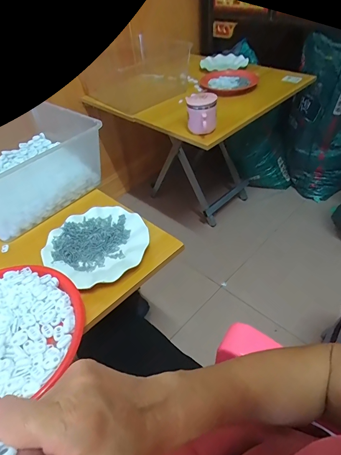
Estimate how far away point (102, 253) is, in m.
0.542
